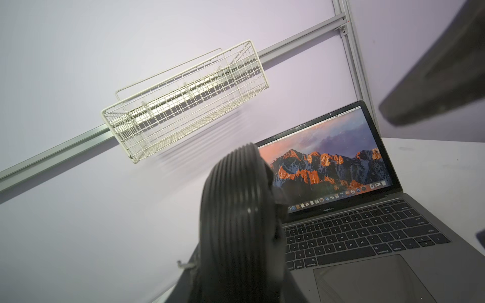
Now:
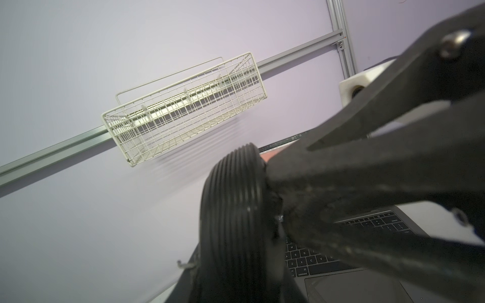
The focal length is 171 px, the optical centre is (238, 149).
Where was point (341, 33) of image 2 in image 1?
[344, 17]
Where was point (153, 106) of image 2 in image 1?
[153, 102]
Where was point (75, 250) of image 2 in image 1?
[85, 248]
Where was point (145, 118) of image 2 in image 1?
[145, 114]
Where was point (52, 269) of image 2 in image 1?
[64, 266]
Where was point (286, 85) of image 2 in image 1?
[289, 75]
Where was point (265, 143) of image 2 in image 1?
[269, 134]
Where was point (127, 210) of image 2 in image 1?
[133, 207]
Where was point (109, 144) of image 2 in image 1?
[112, 142]
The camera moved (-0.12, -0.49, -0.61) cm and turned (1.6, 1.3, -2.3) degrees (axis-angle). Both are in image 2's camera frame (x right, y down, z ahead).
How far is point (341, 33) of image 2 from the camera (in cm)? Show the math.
In image 1: (344, 17)
Lens distortion: small, but non-square pixels can throw off triangulation
Estimated depth ≈ 55.4 cm
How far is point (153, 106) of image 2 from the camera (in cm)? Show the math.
In image 1: (153, 102)
Lens distortion: small
With the camera's turn undone = (153, 102) rotated by (-1.6, -1.3, 2.3) degrees = (151, 103)
Parallax in y = 103 − 106 = -3 px, too small to triangulate
Estimated depth ≈ 39.0 cm
